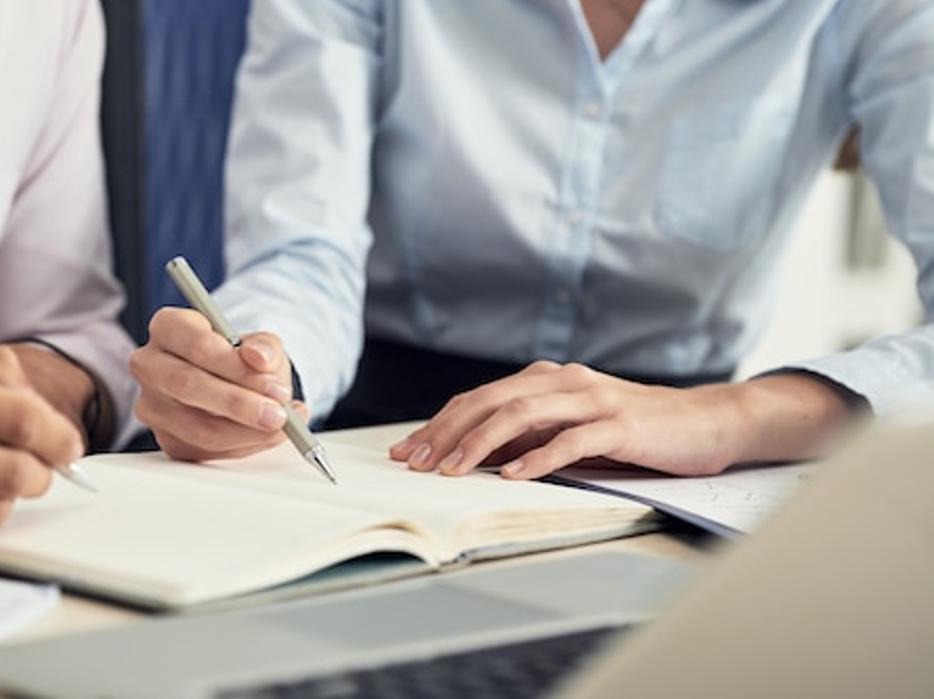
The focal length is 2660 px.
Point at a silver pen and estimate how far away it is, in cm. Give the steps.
Pixel: (227, 332)
Edges: (173, 259), (334, 483)
Size in pixels = √((334 − 173)² + (483 − 259)²) = 276 px
Physical size ≈ 13.2 cm
Depth = focal length × physical size / size in pixels = 2660 × 13.2 / 276 = 127.2 cm
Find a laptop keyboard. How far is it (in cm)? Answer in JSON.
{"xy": [427, 695], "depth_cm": 86.5}
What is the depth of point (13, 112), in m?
1.548
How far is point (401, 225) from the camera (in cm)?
165.2
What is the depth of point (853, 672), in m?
0.858
